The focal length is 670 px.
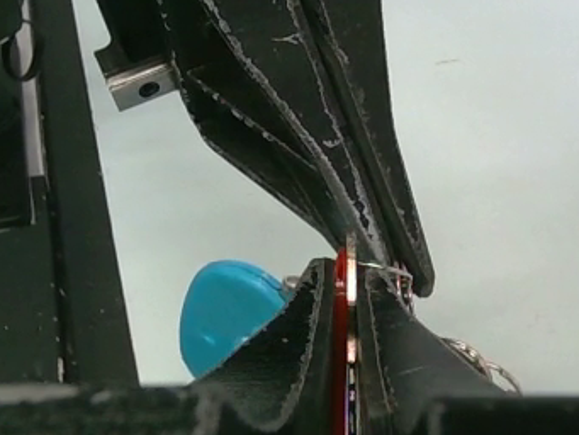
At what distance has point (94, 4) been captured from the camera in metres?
0.612

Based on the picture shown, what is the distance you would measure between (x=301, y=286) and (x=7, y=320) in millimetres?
328

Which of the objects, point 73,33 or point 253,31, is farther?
point 73,33

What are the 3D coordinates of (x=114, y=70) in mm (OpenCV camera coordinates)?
(-49, -41, 190)

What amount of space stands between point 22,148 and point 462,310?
1.063 ft

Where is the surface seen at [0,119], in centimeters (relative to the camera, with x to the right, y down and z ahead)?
(-20.0, -6.8, 47.9)

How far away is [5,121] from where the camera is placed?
48.5 centimetres

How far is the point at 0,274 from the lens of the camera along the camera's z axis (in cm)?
42.2

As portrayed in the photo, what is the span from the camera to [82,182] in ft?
1.578

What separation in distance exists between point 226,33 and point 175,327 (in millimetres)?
299

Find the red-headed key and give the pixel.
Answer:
(347, 371)

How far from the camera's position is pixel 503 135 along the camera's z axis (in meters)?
0.543

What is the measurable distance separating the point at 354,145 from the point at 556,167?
0.424 meters

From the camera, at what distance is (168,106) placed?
53.4cm

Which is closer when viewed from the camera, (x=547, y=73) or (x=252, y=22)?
(x=252, y=22)

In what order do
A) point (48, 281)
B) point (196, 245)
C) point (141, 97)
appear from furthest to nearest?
point (196, 245), point (48, 281), point (141, 97)

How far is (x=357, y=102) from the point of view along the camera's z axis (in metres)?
0.148

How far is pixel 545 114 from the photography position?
0.564 m
